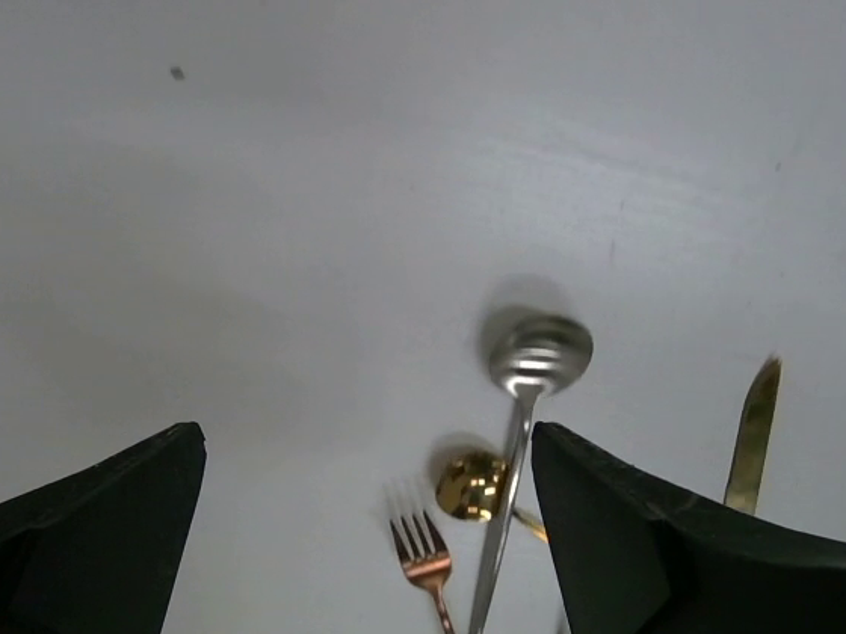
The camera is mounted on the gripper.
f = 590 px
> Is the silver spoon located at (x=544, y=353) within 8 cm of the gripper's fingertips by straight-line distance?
No.
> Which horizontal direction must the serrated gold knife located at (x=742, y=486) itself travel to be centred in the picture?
left
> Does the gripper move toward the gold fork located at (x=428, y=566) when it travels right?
Yes.
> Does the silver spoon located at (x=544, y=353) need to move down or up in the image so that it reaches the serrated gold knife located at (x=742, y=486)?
down
